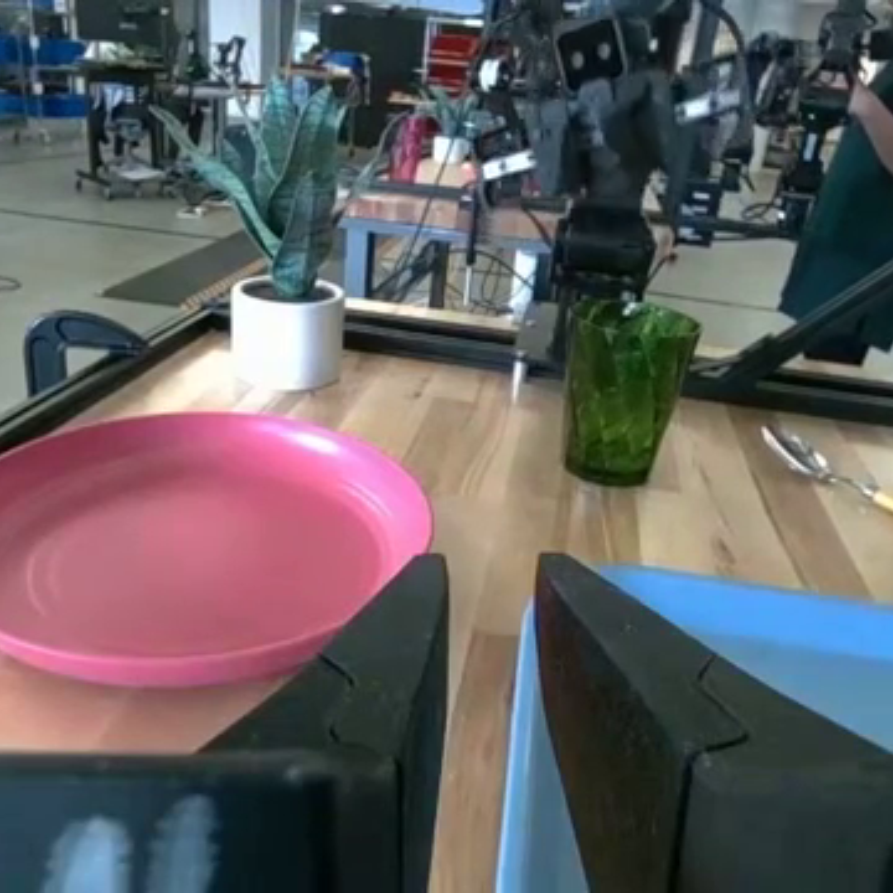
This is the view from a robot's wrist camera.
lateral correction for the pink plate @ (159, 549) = left
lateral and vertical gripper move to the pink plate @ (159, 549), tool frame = 15.7 centimeters to the left, then 14.3 centimeters down
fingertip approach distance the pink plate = 29.6 centimeters
